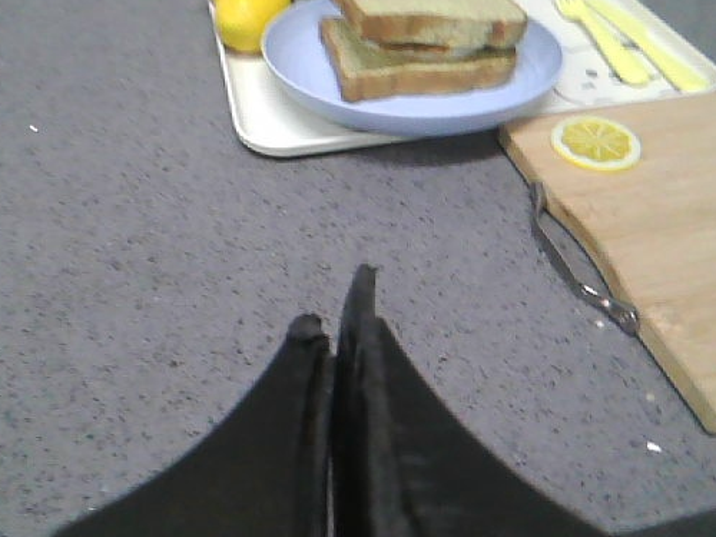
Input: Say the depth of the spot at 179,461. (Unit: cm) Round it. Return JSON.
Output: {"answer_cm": 8}
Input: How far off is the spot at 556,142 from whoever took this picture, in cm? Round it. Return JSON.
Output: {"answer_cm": 47}
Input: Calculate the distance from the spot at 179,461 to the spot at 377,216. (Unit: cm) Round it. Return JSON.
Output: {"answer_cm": 37}
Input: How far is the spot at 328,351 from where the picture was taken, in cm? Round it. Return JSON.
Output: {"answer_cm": 12}
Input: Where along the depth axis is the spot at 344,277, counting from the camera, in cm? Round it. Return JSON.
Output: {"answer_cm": 40}
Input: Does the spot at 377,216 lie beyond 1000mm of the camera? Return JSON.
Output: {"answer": false}
